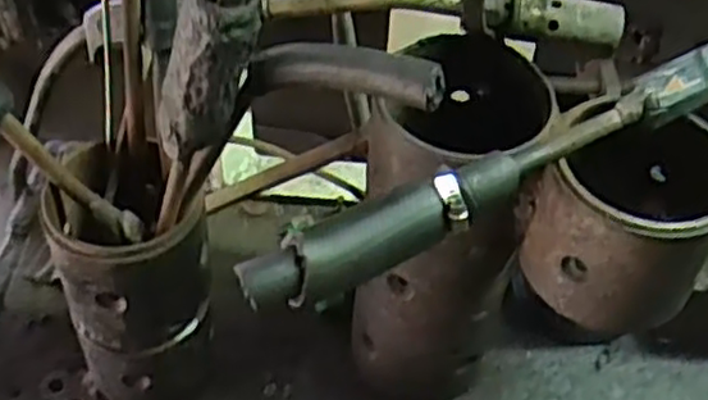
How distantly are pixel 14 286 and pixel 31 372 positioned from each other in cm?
7.0

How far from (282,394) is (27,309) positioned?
0.186m

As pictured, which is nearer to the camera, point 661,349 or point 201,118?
point 201,118

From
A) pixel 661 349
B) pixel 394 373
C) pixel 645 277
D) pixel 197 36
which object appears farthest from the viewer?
pixel 661 349

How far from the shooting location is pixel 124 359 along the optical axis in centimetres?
49.7

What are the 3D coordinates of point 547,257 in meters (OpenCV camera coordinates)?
(0.093, 0.027, 0.416)

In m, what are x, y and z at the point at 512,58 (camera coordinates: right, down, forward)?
(0.081, -0.072, 0.441)

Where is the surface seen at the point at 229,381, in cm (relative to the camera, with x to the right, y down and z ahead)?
(-8.1, 11.9, 57.1)

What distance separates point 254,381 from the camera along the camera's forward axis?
573 mm

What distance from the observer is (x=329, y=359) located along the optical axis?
1.915 ft

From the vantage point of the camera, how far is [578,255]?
39.6 cm

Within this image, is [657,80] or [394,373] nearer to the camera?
[657,80]

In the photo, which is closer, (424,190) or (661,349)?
(424,190)

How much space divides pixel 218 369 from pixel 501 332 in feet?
0.635

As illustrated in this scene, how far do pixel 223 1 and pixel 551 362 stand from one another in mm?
366

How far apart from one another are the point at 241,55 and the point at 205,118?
34mm

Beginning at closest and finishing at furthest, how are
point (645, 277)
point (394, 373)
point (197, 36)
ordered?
point (197, 36), point (645, 277), point (394, 373)

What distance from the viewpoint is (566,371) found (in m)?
0.585

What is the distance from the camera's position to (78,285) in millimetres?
447

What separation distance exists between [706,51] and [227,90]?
227 millimetres

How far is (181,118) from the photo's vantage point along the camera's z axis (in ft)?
1.213

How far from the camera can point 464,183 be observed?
366mm

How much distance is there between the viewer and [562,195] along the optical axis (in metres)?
0.389
